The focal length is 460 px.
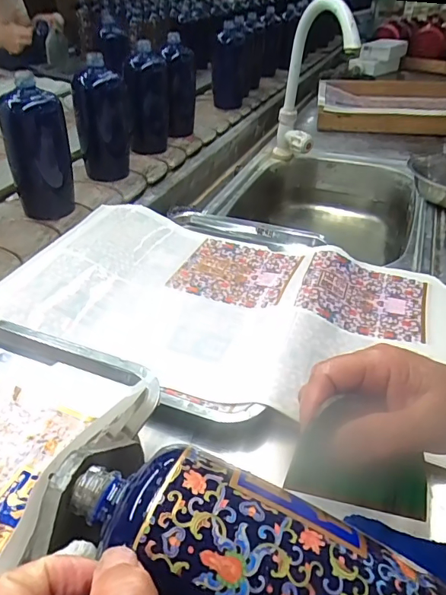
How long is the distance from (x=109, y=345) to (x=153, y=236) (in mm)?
215

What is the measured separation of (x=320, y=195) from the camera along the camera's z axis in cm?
101.1

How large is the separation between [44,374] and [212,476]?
23.5 centimetres

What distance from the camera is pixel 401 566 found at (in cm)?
20.5

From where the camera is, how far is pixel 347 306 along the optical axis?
1.722 feet

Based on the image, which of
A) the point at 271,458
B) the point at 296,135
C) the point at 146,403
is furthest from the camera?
the point at 296,135

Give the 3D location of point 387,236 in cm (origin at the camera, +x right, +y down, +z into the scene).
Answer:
(33.8, -12.6, 93.5)

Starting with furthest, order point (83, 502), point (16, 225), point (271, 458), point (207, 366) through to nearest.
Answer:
1. point (16, 225)
2. point (207, 366)
3. point (271, 458)
4. point (83, 502)

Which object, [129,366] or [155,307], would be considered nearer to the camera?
[129,366]

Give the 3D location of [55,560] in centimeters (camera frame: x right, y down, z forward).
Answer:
(-6.8, 10.7, 18.5)

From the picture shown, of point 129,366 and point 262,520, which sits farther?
point 129,366

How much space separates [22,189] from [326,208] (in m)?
0.578

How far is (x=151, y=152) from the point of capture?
3.011 feet

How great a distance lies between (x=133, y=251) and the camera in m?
0.610

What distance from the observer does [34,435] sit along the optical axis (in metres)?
0.343

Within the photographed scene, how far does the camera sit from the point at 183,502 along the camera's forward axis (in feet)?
0.649

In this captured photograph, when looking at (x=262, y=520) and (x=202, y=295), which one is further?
(x=202, y=295)

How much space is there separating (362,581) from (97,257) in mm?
478

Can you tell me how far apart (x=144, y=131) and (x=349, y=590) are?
0.874 meters

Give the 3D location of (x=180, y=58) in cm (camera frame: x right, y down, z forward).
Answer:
(-8.6, -48.5, 92.6)

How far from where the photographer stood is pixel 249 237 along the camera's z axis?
0.661 meters

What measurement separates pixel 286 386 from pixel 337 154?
0.724 metres

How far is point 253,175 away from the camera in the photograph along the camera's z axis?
3.051 ft
